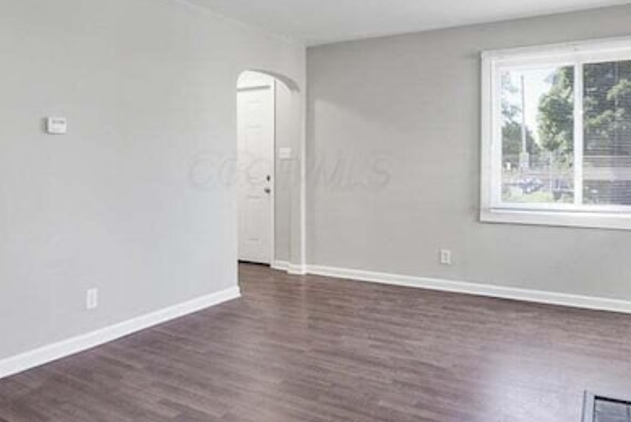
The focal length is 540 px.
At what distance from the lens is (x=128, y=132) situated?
3835 millimetres

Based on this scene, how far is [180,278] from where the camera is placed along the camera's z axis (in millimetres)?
4396

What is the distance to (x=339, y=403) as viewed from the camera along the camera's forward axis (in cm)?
290

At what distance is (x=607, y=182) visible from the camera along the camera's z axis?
15.4 ft

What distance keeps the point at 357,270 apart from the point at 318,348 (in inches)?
84.8

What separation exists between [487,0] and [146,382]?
3.71m

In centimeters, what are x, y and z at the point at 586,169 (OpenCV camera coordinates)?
(231, -37, 475)

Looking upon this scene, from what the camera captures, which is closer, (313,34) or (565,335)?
(565,335)

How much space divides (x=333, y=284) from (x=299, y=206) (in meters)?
0.97

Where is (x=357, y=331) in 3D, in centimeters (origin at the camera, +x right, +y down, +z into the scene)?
(30, 87, 406)

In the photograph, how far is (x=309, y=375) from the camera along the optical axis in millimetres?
3250

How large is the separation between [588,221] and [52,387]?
4.19m

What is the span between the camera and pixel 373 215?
5647 millimetres

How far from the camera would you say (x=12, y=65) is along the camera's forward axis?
10.0 feet

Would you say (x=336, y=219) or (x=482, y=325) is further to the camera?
(x=336, y=219)

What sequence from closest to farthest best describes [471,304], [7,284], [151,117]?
1. [7,284]
2. [151,117]
3. [471,304]

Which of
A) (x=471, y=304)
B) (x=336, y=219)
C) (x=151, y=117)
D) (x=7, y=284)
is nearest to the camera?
(x=7, y=284)

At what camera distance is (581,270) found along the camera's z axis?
4.79 meters

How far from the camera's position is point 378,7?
174 inches

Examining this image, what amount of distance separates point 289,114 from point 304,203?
101cm

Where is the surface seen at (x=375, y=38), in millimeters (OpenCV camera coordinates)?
(610, -1776, 5471)

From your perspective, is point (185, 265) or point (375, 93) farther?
point (375, 93)

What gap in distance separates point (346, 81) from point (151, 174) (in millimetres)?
2505
